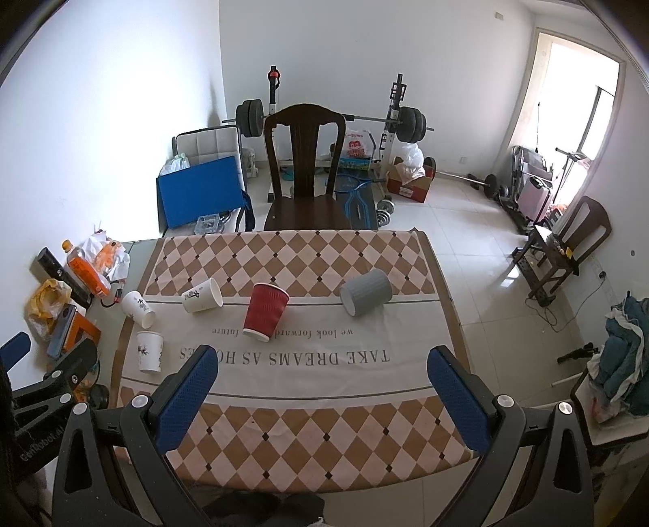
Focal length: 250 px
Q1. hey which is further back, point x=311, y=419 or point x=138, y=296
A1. Point x=138, y=296 is the more distant one.

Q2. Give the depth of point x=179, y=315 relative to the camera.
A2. About 56.0 cm from the camera.

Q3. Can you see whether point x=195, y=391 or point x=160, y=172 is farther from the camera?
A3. Point x=160, y=172 is further away.

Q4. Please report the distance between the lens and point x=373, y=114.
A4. Its depth is about 195.1 cm.

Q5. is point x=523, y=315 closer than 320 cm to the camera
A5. yes

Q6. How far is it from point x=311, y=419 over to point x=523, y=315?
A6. About 181.8 cm, straight-line.

